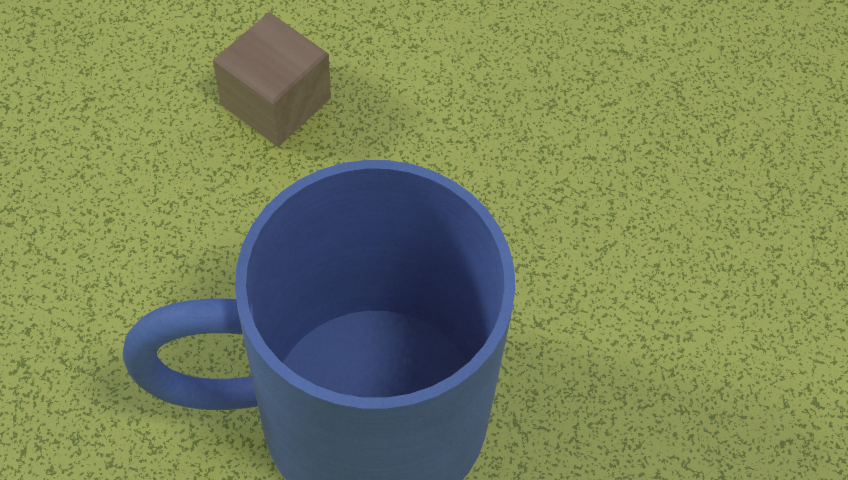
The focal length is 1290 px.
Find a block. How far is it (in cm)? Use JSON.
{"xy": [273, 78], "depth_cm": 46.4}
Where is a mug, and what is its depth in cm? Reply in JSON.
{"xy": [356, 324], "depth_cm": 44.6}
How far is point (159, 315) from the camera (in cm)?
36.0
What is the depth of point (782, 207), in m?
0.480
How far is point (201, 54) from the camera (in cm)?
50.6
